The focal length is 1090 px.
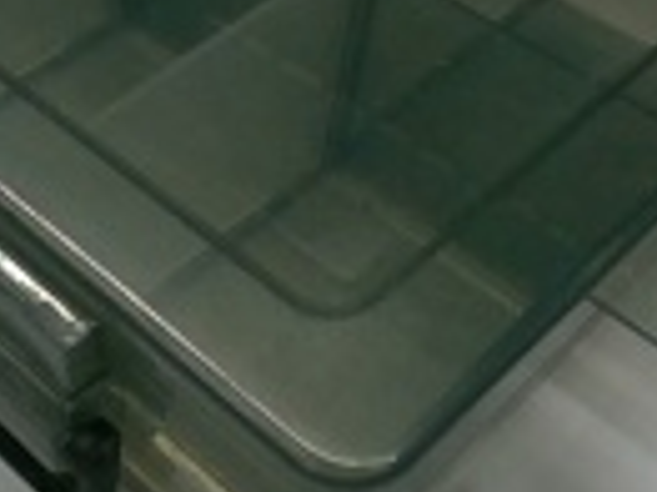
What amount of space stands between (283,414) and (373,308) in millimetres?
15

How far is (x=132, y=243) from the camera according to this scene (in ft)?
0.361

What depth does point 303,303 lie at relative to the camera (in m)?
0.108

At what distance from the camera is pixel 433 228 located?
11.7 centimetres

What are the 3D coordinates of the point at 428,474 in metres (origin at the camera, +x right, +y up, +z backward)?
(0.009, -0.022, -0.109)

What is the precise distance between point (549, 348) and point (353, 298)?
0.023 metres

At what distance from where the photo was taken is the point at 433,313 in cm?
11.1

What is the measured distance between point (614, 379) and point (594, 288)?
0.166ft

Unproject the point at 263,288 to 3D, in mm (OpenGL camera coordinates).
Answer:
(-7, -4, -109)

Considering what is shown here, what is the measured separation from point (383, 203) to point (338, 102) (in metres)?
0.020

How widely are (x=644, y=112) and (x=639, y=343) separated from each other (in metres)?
0.046

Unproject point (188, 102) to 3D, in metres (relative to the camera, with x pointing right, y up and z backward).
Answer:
(-0.017, 0.017, -0.132)

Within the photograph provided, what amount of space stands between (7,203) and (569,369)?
8.9 centimetres

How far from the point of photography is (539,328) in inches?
4.45

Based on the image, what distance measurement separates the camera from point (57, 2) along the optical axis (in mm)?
178

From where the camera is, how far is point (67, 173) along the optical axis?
0.376 feet

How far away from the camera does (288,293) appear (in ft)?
0.356

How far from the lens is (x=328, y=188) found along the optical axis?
176mm
